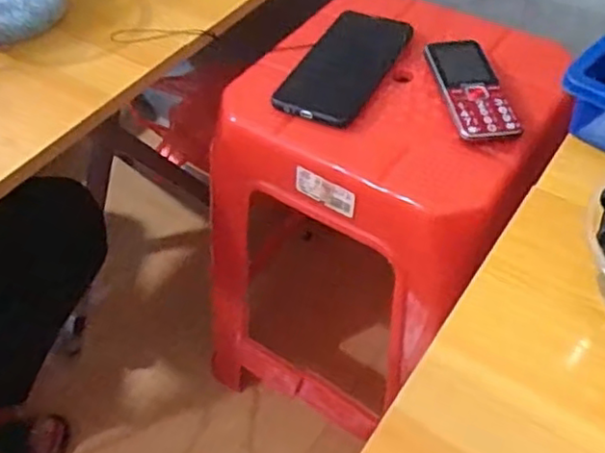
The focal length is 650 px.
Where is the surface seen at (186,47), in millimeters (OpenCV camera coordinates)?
(-110, -169, 611)

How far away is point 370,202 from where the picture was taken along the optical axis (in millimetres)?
554

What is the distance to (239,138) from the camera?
0.619 meters

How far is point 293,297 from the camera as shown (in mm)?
1084

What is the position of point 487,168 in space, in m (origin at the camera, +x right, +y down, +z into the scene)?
(0.152, -0.048, 0.541)

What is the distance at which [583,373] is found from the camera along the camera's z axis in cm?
38.2

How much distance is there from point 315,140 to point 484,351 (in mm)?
255

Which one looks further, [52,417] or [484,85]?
[52,417]

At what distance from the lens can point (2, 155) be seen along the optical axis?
0.567 meters

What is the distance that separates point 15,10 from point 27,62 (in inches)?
1.99

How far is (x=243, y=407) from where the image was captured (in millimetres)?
934

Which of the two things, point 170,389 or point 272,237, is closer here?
point 170,389

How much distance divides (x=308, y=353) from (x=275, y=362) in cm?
16.0

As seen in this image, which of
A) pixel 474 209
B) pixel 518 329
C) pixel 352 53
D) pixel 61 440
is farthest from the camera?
pixel 61 440

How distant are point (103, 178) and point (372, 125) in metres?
0.444

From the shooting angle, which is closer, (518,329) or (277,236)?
(518,329)

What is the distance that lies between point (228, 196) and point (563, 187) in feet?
1.101

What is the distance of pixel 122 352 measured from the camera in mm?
977

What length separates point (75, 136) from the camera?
550 millimetres

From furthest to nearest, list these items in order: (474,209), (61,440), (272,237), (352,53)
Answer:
(272,237) > (61,440) > (352,53) > (474,209)

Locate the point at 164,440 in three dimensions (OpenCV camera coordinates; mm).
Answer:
(-192, 298, 912)

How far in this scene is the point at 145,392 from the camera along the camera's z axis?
951 mm

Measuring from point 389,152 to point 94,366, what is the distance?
1.998 feet
